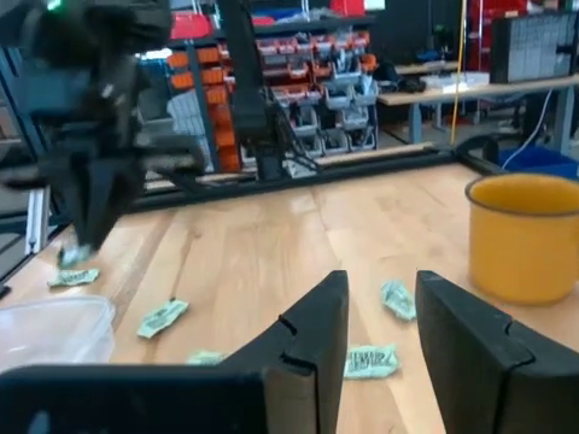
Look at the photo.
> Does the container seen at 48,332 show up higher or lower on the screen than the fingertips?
lower
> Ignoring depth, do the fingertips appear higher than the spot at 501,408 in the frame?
yes
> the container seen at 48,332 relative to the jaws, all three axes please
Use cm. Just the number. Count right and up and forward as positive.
(-30.1, -18.2, 22.1)
